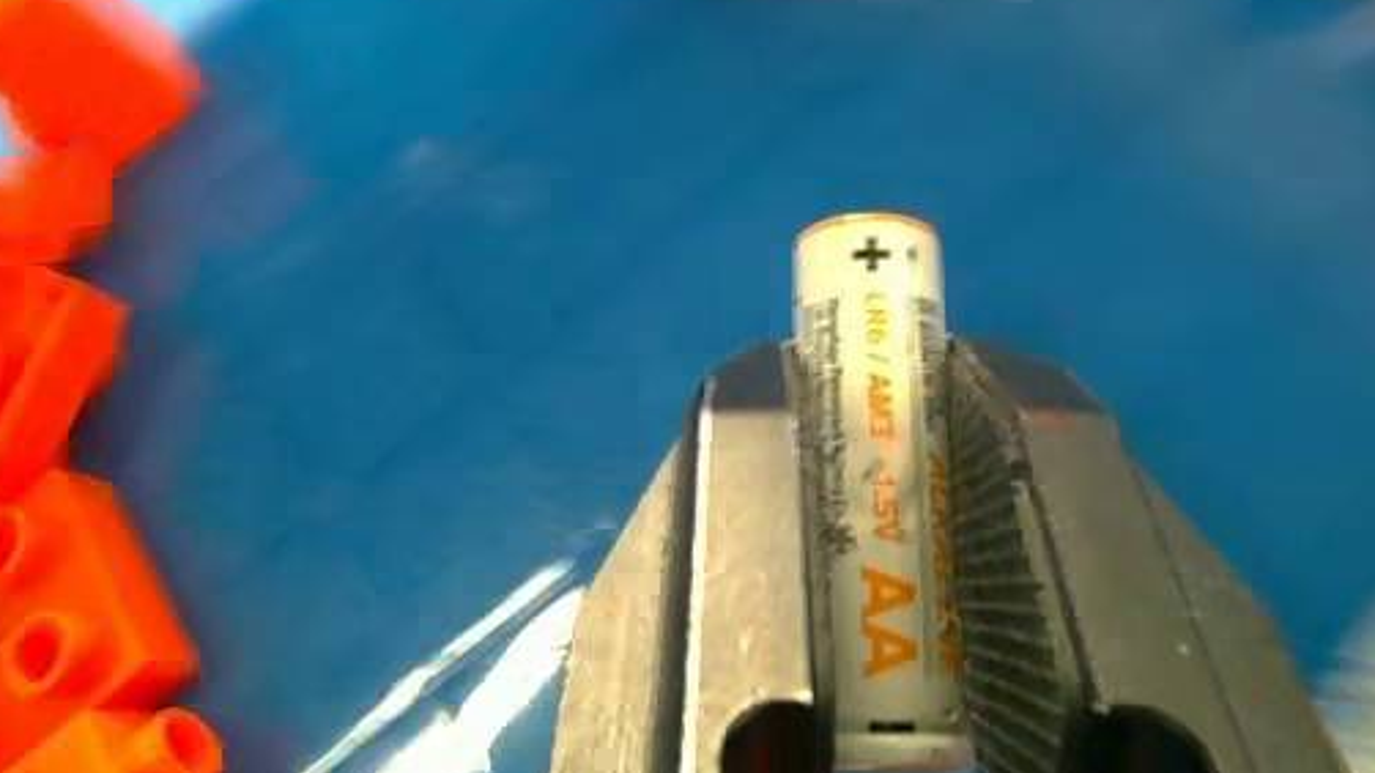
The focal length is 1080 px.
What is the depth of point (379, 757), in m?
0.123
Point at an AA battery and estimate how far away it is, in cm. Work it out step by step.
Location: (869, 475)
Opposite edges: (865, 215), (890, 768)
Size in the image = sqrt((890 - 865)**2 + (768 - 215)**2) = 554 px
Real size ~ 4.7 cm
Depth = focal length * real size / size in the image = 1080 * 4.7 / 554 = 9.2 cm
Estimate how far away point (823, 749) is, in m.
0.062
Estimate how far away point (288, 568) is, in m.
0.133
